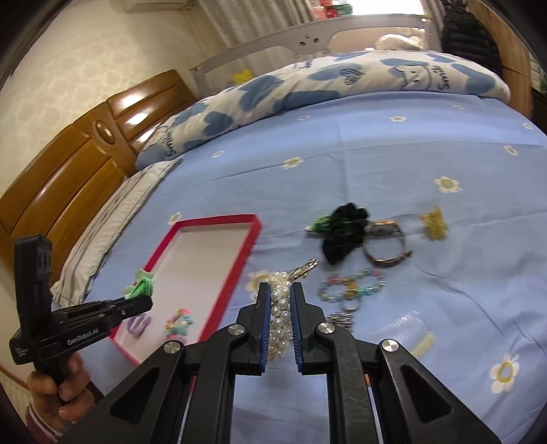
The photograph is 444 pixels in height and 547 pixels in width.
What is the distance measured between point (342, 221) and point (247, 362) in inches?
8.76

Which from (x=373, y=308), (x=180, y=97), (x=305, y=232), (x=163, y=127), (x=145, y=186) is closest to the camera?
(x=373, y=308)

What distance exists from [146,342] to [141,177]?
707mm

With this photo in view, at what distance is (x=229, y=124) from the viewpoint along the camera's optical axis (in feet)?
2.61

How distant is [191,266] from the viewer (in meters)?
0.34

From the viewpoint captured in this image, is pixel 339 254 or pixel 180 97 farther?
pixel 180 97

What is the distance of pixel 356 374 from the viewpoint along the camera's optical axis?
1.96 inches

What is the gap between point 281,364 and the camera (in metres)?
0.19

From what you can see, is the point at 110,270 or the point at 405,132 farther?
the point at 110,270

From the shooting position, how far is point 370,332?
0.18 meters

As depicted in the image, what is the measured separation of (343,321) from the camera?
0.653ft

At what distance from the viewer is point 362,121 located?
1.644 ft

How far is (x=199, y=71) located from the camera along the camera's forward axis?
1250mm

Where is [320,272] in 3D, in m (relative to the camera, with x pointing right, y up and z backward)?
(0.052, -0.046, -0.253)

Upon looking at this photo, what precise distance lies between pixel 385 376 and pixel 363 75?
0.89 meters

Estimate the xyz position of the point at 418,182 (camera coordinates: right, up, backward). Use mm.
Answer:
(234, 87, -288)

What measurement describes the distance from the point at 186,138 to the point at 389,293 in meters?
0.96

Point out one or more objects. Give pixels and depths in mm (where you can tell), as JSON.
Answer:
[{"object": "watch", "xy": [384, 246], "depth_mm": 244}, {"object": "pearl bracelet", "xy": [280, 314]}, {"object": "wooden headboard", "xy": [68, 177]}, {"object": "rolled quilt", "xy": [324, 82], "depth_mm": 629}, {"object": "pastel bead bracelet", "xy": [350, 288]}, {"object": "clear comb", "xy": [407, 324]}]
